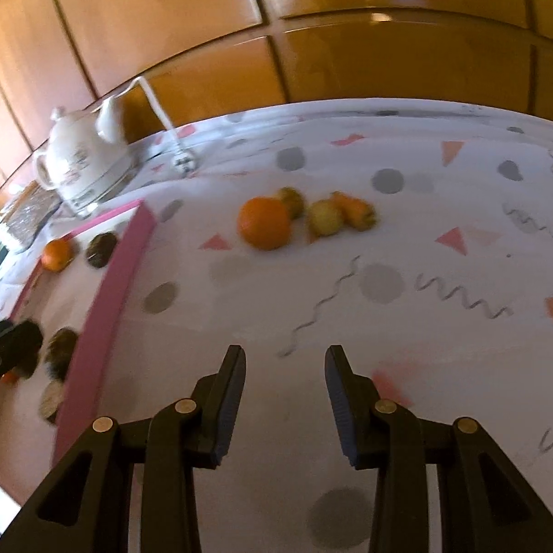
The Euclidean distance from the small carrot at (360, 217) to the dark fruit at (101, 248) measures 0.239 m.
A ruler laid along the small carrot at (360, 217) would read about 0.036 m.
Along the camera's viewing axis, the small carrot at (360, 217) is 0.192 m out.
